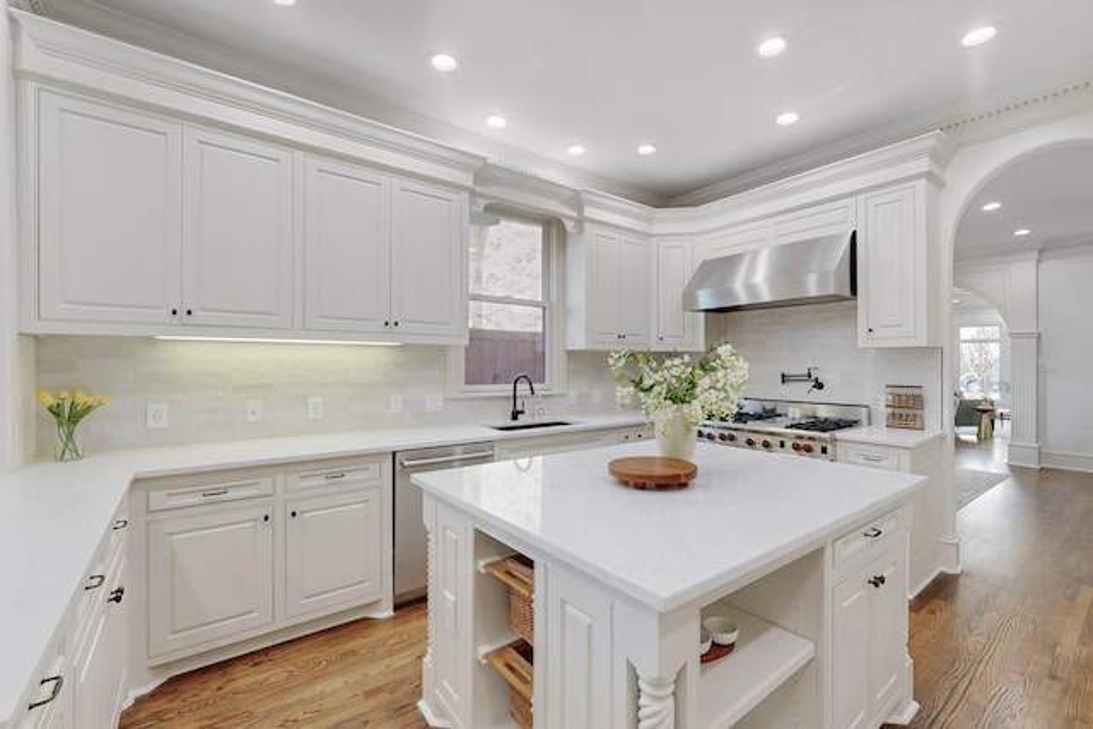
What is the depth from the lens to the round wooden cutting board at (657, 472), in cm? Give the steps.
Edges: (609, 472), (697, 471)
Actual size across the view ≈ 29.6 cm
Size in pixels = √((697 − 609)² + (472 − 471)²) = 88 px
Focal length ≈ 510 px
Distance = focal length × actual size / size in pixels = 510 × 29.6 / 88 = 171.5 cm
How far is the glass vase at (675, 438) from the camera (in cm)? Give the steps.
Edges: (676, 408), (676, 458)
Actual size across the view ≈ 19.1 cm
Size in pixels = 458 − 408 = 50 px
Distance = focal length × actual size / size in pixels = 510 × 19.1 / 50 = 194.8 cm
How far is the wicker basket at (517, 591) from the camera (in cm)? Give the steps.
Edges: (495, 559), (532, 643)
Actual size across the view ≈ 27.6 cm
Size in pixels = √((532 − 495)² + (643 − 559)²) = 92 px
Distance = focal length × actual size / size in pixels = 510 × 27.6 / 92 = 153.0 cm
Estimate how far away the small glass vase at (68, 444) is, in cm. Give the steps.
Edges: (68, 423), (68, 461)
Actual size across the view ≈ 16.1 cm
Size in pixels = 461 − 423 = 38 px
Distance = focal length × actual size / size in pixels = 510 × 16.1 / 38 = 216.1 cm
